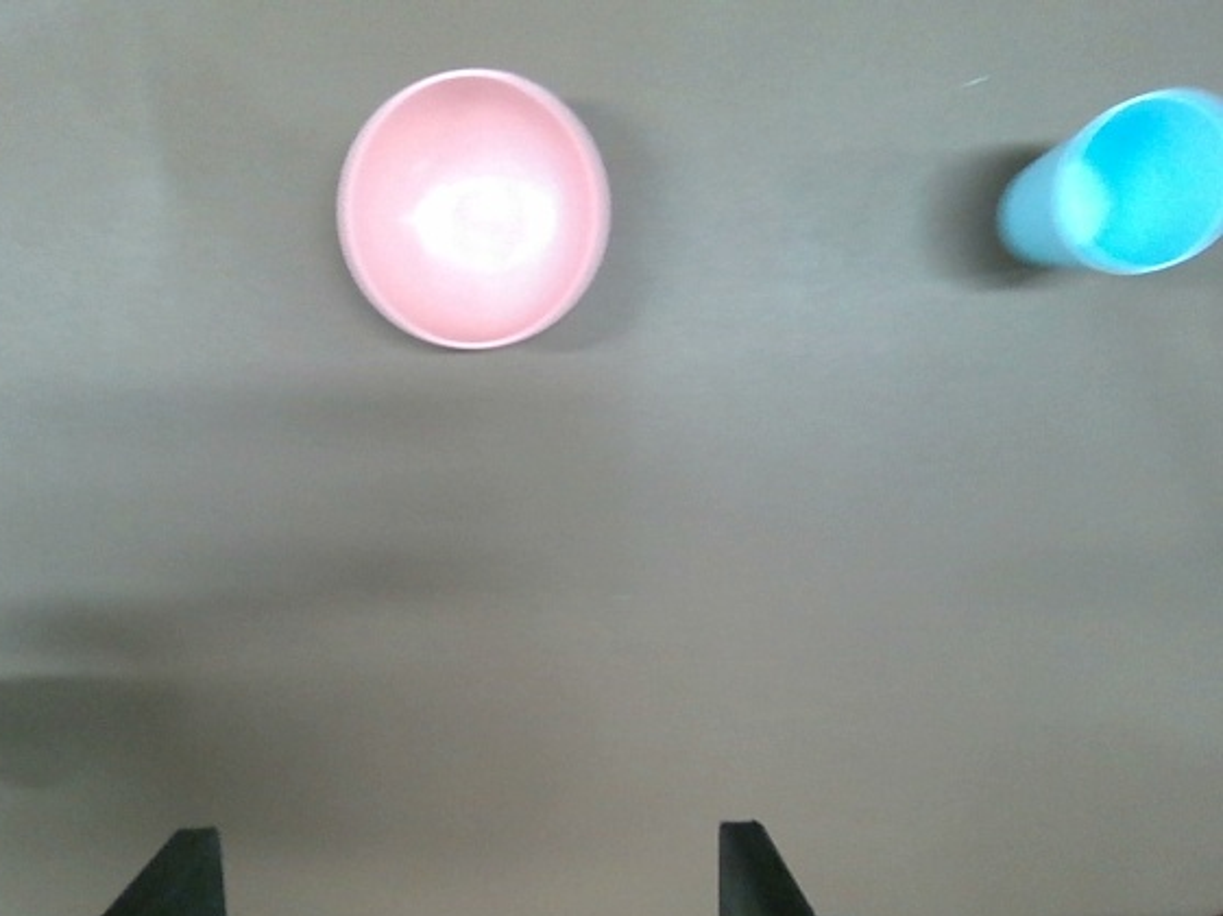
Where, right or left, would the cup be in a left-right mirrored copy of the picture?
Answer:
Left
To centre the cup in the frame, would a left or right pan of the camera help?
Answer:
Right
